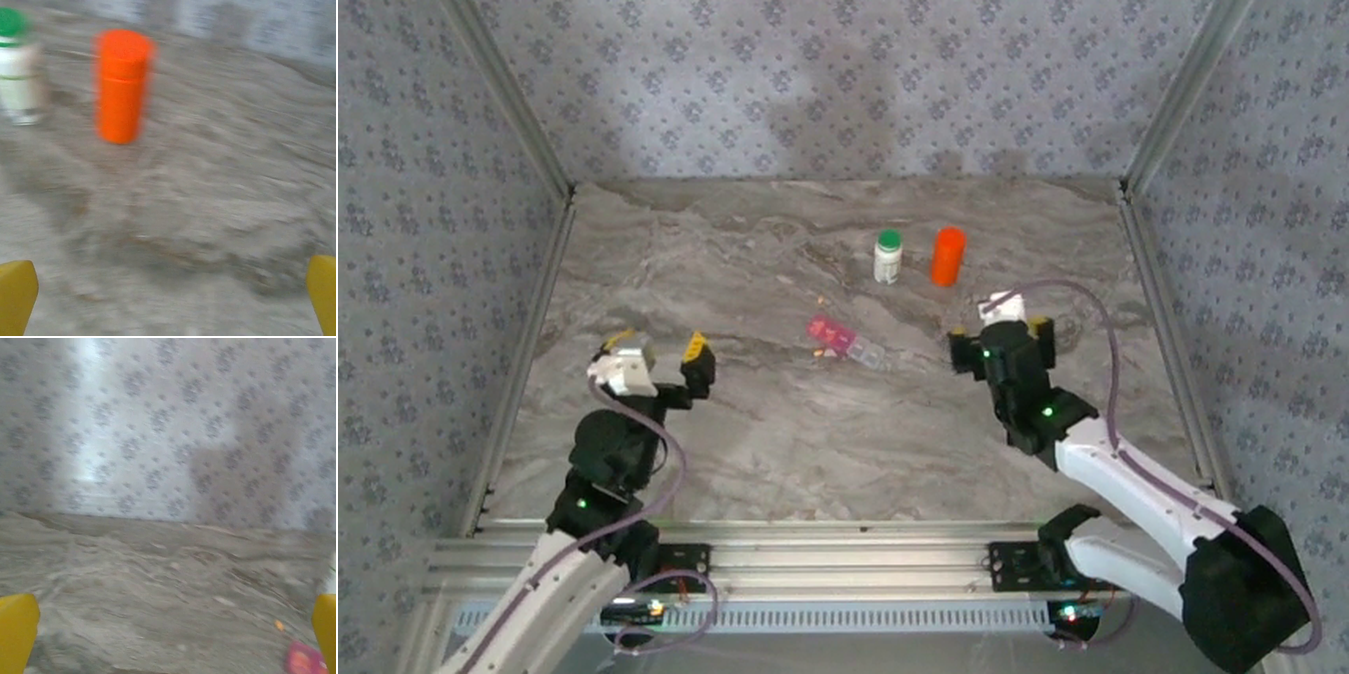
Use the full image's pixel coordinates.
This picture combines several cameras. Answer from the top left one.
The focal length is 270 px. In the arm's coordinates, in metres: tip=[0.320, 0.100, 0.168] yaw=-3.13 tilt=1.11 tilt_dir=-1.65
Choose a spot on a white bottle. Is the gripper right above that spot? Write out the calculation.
White bottle: pixel (8, 66)
Where the gripper would land: (139, 332)
Offset right in the picture ≈ -0.134 m
Offset up in the picture ≈ 0.193 m
Picture right, in the arm's axes = (cos(yaw), sin(yaw)) = (cos(-3.13), sin(-3.13)) = (-1.000, -0.012)
Picture up, in the arm's axes = (-sin(yaw), cos(yaw)) = (0.012, -1.000)
Move = offset right * picture right + offset up * picture up = -0.134 * (-1.000, -0.012) + 0.193 * (0.012, -1.000) = (0.136, -0.191) m
Target = tip + move = (0.320, 0.100) + (0.136, -0.191) = (0.456, -0.091) m
Distance to move = sqrt(0.136^2 + (-0.191)^2) = 0.234 m
Lined up (within 0.02 m)? 0.234 >= 0.02, so no
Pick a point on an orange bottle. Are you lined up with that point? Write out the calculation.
Orange bottle: pixel (123, 84)
Where the gripper would land: (139, 332)
Offset right in the picture ≈ -0.032 m
Offset up in the picture ≈ 0.182 m
Picture right, in the arm's axes = (cos(yaw), sin(yaw)) = (cos(-3.13), sin(-3.13)) = (-1.000, -0.012)
Picture up, in the arm's axes = (-sin(yaw), cos(yaw)) = (0.012, -1.000)
Move = offset right * picture right + offset up * picture up = -0.032 * (-1.000, -0.012) + 0.182 * (0.012, -1.000) = (0.034, -0.182) m
Target = tip + move = (0.320, 0.100) + (0.034, -0.182) = (0.354, -0.082) m
Distance to move = sqrt(0.034^2 + (-0.182)^2) = 0.185 m
Lined up (within 0.02 m)? 0.185 >= 0.02, so no
